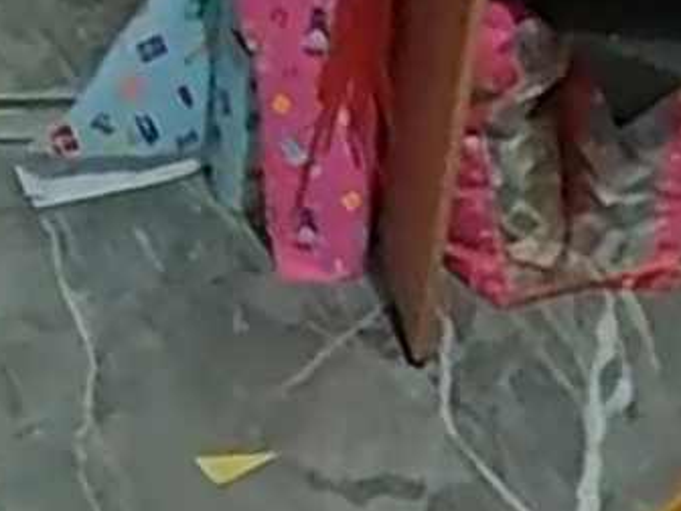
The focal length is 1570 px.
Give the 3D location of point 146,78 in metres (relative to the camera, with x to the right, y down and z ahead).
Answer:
(-0.253, -0.233, 2.049)

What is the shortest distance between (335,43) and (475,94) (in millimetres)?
181

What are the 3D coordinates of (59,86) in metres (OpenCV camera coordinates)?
(-0.420, -0.254, 2.329)

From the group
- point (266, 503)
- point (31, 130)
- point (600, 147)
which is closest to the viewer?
point (266, 503)

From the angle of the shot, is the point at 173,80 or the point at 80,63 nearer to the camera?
the point at 173,80

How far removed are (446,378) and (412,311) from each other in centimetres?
10.0

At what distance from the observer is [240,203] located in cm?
214.5

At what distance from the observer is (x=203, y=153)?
212.0cm

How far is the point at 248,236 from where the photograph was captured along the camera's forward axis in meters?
2.134

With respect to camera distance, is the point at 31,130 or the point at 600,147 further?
the point at 31,130

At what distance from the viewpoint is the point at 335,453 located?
1.810 m

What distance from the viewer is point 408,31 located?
191.1 centimetres

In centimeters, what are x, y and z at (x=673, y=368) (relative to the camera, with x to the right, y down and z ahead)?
(40.2, 13.6, 199.0)

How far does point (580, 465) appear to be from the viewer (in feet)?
5.997

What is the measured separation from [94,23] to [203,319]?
69.4 cm

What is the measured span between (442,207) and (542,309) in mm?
219

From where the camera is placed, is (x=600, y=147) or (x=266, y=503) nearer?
(x=266, y=503)

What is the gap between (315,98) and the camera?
76.30 inches

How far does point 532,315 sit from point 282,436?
422 millimetres

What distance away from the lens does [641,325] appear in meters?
2.070

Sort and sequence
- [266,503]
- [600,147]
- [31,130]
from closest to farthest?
[266,503] < [600,147] < [31,130]

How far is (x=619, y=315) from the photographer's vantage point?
208.9 cm

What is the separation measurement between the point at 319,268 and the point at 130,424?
336 millimetres
